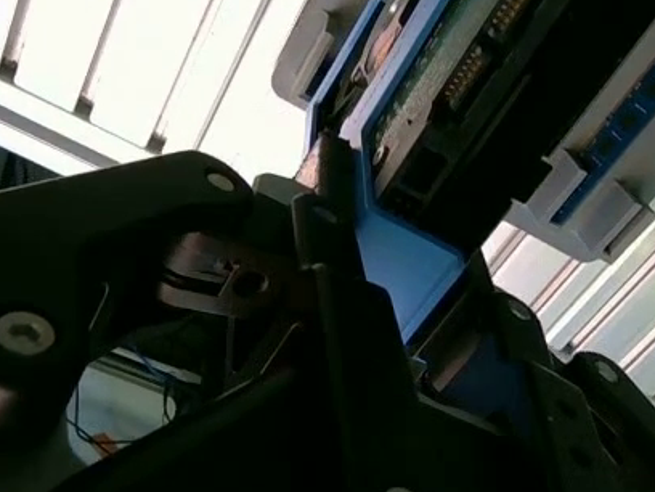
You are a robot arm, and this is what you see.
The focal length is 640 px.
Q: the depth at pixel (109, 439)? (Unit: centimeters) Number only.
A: 140.5
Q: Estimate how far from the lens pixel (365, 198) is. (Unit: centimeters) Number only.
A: 12.8
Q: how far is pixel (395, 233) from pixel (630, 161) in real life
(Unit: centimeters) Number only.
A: 24.9
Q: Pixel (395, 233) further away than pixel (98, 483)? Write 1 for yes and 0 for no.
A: 1
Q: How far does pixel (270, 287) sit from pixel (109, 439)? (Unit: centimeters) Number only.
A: 144.2
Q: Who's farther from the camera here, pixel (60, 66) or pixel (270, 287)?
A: pixel (60, 66)
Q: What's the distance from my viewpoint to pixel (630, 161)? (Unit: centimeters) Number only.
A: 32.5
